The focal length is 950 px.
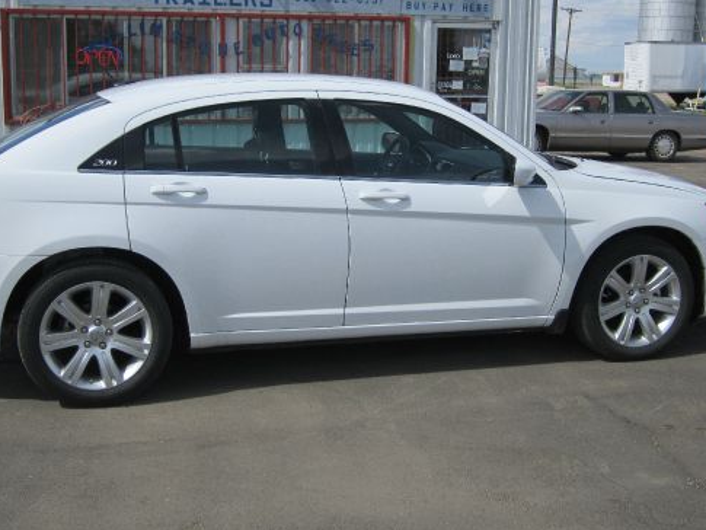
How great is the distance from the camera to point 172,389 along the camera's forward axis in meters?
4.94

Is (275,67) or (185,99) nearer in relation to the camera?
(185,99)

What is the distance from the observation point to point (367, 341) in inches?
203

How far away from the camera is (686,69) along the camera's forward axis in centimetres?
4617

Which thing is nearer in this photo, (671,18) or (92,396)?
(92,396)

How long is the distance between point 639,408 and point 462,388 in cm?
89

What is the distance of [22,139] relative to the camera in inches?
185

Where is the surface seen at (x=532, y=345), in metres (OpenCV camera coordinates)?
(1.09, 0.49, 5.82)

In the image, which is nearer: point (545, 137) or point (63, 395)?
point (63, 395)

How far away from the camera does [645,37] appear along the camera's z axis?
57275mm

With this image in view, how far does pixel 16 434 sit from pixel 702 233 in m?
3.84

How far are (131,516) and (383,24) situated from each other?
9.18m

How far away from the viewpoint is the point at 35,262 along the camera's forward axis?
4.42 metres

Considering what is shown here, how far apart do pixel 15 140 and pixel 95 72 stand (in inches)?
260

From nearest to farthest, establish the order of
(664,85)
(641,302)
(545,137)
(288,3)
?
(641,302), (288,3), (545,137), (664,85)

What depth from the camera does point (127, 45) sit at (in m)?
11.1

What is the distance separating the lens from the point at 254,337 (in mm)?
4845

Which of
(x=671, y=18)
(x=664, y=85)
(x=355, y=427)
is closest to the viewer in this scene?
(x=355, y=427)

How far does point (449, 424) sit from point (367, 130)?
168 cm

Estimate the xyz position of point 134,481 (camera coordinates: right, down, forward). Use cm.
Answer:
(-89, 88, 388)

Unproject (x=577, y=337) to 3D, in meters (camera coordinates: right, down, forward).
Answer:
(1.30, 0.42, 5.59)

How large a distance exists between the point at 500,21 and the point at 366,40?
1.77m

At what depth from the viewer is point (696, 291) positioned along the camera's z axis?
222 inches
